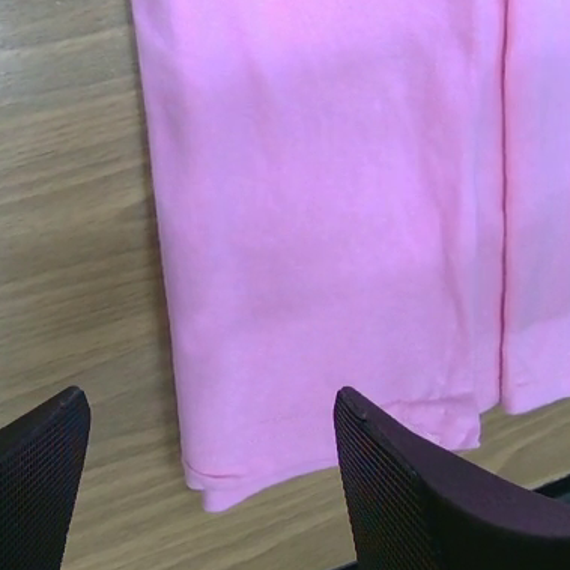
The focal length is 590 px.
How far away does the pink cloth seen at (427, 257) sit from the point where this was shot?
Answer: ~0.231 metres.
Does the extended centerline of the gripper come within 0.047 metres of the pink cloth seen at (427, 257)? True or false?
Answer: False.
